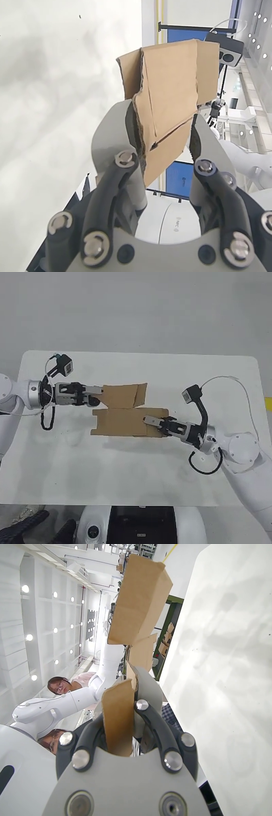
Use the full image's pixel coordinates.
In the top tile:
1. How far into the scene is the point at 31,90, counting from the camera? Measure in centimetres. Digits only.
29.8
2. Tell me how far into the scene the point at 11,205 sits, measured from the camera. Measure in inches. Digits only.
12.2
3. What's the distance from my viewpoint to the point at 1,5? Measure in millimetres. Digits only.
226
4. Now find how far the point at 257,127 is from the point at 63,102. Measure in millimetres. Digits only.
7438
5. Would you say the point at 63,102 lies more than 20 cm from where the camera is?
Yes.
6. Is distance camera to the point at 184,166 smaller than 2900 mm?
No.
